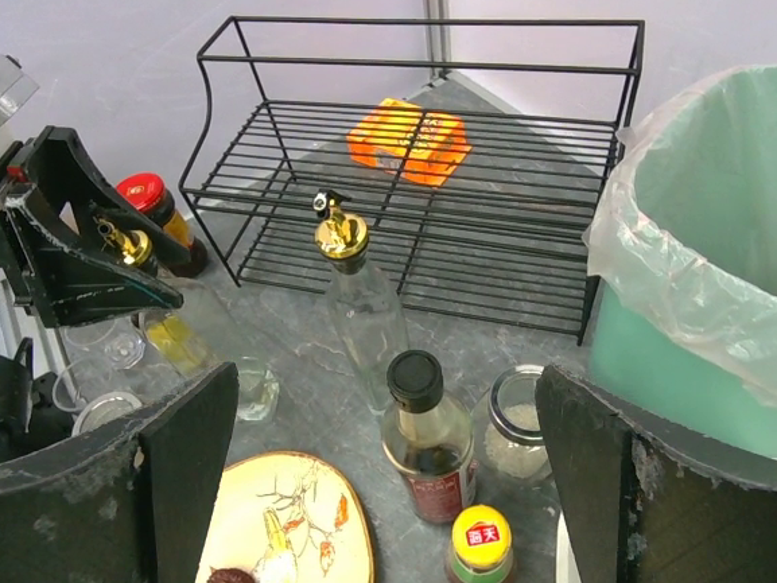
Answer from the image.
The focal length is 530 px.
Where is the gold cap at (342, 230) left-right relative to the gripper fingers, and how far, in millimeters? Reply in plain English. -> With respect to the gripper tips, the lateral displacement of the gold cap at (342, 230) is 28 mm left.
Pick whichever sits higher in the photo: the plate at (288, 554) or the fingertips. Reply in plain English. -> In the photo, the fingertips appear higher than the plate at (288, 554).
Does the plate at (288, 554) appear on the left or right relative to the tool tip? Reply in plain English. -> To bring the tool in line with the plate at (288, 554), nudge it left.
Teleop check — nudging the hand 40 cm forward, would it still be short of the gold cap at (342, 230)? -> nope
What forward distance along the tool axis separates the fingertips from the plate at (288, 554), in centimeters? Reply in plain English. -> The approach depth from the fingertips to the plate at (288, 554) is about 5 cm.
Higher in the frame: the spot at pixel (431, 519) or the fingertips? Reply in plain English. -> In the frame, the fingertips appear higher than the spot at pixel (431, 519).
